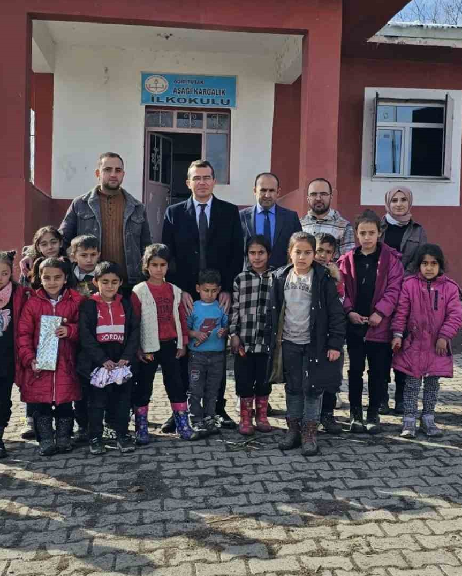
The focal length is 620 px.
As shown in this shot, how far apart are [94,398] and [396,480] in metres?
1.89

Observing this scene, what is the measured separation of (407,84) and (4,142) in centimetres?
657

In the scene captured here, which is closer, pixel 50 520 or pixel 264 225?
pixel 50 520

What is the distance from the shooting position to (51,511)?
3163mm

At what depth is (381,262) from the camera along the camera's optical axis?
452 cm

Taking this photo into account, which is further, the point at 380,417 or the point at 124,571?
the point at 380,417

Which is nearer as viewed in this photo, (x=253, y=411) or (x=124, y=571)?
(x=124, y=571)

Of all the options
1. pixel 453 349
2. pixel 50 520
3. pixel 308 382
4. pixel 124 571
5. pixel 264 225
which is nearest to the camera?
pixel 124 571

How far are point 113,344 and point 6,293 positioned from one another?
0.76 meters

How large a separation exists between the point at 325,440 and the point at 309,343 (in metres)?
0.72

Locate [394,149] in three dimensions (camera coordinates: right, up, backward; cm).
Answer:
(274, 232, -1037)

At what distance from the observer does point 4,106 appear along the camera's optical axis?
269 inches

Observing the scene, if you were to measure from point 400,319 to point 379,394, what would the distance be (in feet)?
1.88

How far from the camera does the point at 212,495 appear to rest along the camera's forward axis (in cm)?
335

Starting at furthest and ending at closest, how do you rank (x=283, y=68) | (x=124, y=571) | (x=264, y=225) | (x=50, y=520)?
(x=283, y=68) > (x=264, y=225) > (x=50, y=520) > (x=124, y=571)

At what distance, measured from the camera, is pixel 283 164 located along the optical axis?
9.86 meters

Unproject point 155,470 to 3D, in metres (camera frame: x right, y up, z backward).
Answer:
(-0.44, -1.07, -3.70)

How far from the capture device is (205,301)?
442 cm

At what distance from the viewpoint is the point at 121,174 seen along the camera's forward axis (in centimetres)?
462

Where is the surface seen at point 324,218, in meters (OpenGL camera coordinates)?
(0.73, 0.55, -4.88)

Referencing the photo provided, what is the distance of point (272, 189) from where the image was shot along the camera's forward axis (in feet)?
15.2

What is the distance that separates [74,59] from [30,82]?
2.60 metres

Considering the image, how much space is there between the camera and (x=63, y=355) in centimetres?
395
